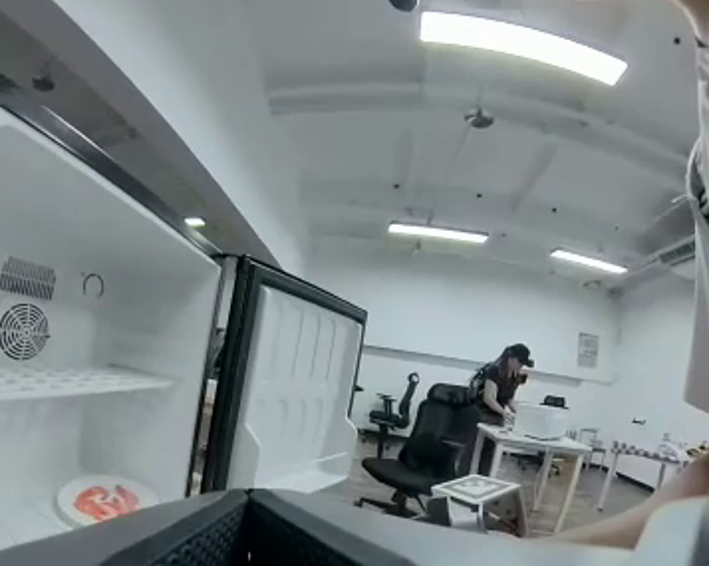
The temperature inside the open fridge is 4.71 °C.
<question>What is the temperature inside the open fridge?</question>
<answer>4.71 °C</answer>
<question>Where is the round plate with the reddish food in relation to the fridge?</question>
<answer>The plate is inside the fridge, below the shelf.</answer>
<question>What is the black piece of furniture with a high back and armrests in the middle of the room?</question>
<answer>Chair</answer>
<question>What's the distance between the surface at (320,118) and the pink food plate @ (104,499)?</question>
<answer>roughly 131.8 in</answer>
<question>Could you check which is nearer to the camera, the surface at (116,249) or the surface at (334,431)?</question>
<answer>the surface at (116,249)</answer>
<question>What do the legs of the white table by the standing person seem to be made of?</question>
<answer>They seem to be made of white painted metal or wood.</answer>
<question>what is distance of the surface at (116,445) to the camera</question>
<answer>roughly 13.5 in</answer>
